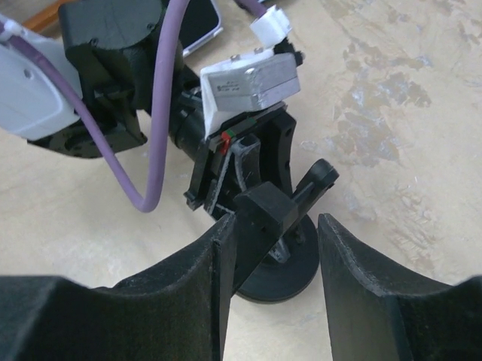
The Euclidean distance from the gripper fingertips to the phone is 32.8 centimetres.
